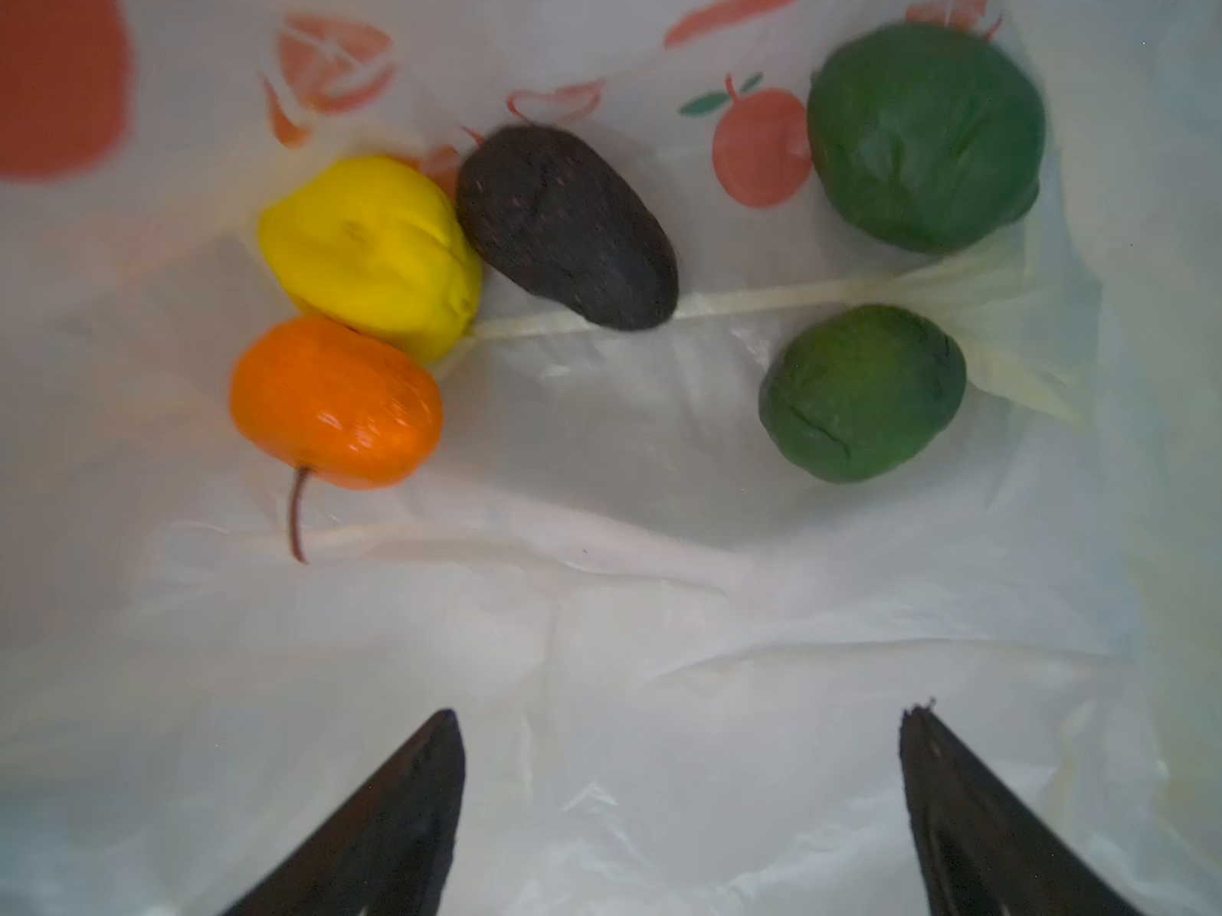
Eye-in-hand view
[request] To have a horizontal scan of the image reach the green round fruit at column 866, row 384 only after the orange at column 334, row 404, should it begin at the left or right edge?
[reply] Left.
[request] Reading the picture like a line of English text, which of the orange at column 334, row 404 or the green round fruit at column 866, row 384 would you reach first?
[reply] The orange.
